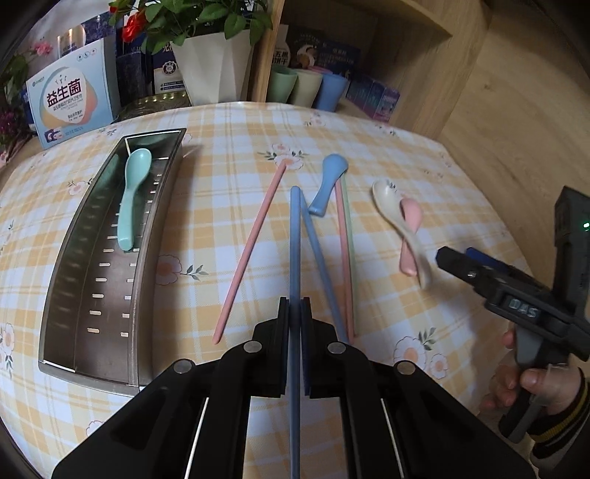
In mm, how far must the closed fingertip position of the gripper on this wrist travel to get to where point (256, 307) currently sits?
52

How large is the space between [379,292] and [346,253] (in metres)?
0.050

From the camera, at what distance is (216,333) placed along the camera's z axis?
0.151 metres

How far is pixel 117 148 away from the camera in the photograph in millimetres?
201

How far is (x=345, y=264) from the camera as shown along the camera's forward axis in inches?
8.35

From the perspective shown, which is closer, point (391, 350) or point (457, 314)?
point (391, 350)

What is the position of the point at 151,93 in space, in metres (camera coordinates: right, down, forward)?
(-0.426, -0.456, 0.465)

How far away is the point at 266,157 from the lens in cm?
29.3

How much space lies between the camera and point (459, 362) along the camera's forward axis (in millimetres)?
167

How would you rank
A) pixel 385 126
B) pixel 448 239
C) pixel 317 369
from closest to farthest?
pixel 317 369 < pixel 448 239 < pixel 385 126

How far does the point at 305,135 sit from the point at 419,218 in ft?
0.756

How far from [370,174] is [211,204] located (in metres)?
0.236

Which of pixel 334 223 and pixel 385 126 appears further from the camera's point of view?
pixel 385 126

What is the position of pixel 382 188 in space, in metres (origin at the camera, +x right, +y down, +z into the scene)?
(0.114, -0.072, 0.271)

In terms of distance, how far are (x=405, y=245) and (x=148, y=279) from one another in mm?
259

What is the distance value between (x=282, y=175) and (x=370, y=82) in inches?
21.36

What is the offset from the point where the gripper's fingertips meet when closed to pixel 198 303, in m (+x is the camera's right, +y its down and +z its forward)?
(-0.075, 0.011, 0.033)

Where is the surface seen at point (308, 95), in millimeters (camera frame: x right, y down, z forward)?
(36, -350, 446)

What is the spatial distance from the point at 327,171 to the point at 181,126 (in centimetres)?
26.3

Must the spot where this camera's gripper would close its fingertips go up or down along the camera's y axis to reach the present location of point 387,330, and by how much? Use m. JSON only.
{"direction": "down", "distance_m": 0.041}

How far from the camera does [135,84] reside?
38.9 cm

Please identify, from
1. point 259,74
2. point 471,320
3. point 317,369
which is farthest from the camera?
point 259,74

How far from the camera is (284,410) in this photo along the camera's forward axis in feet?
0.420

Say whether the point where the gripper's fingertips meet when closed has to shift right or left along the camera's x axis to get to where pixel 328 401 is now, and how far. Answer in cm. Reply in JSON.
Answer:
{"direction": "right", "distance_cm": 2.6}

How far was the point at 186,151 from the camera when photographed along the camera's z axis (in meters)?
0.275

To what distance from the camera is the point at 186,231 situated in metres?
0.200

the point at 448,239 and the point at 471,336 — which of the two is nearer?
the point at 471,336
